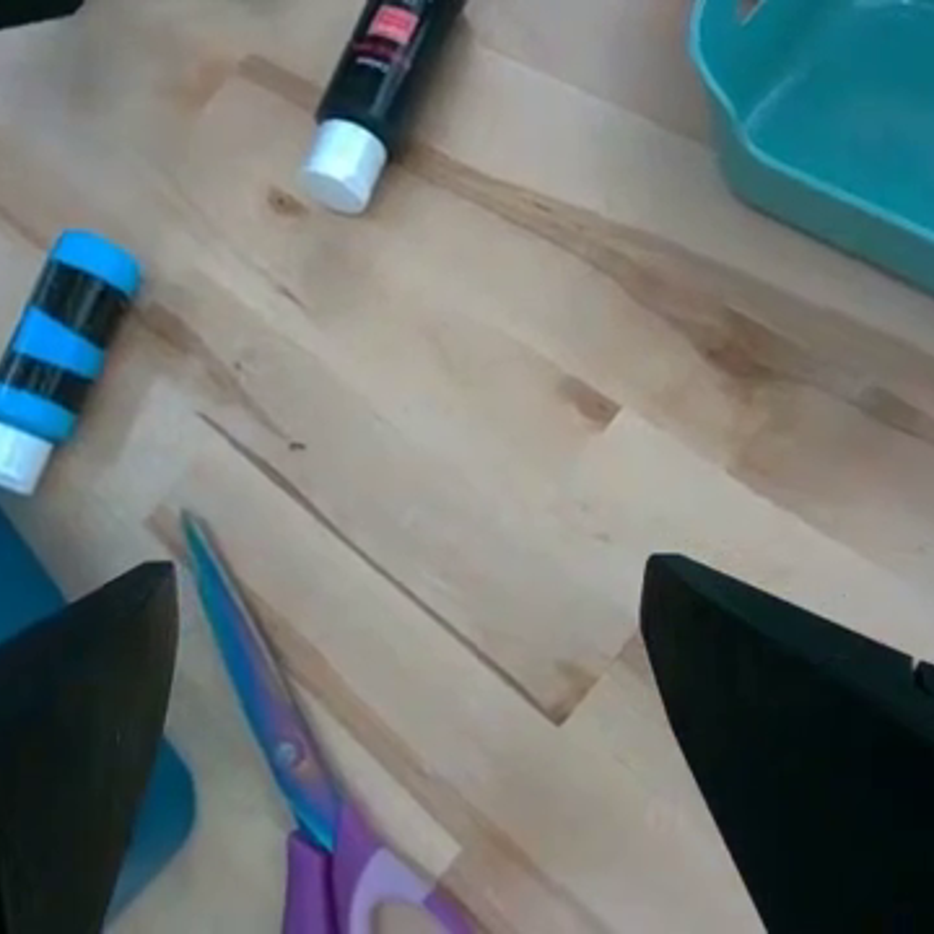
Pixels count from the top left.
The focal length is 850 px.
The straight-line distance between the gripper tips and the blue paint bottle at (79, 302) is 25 centimetres.
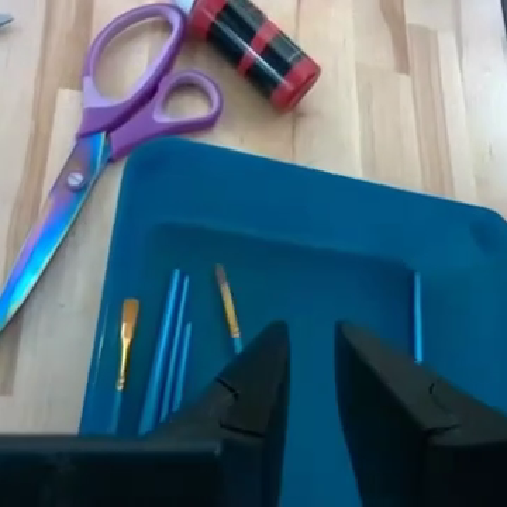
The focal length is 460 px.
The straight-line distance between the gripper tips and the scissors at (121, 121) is 18 centimetres.
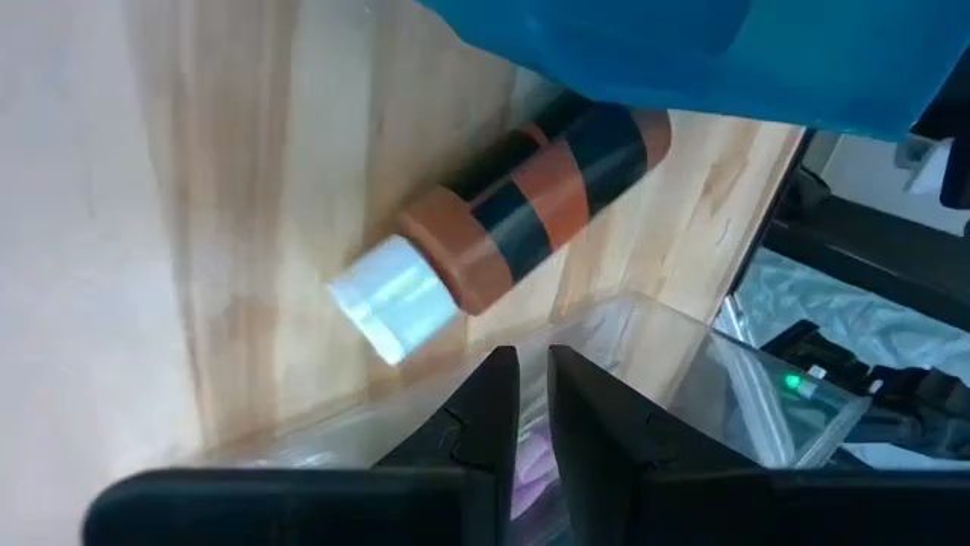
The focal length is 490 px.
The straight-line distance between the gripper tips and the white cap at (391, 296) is 4 centimetres.
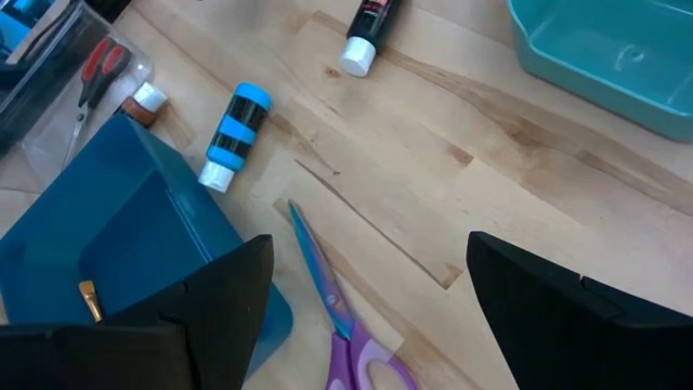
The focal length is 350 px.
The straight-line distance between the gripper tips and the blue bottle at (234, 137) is 24 centimetres.
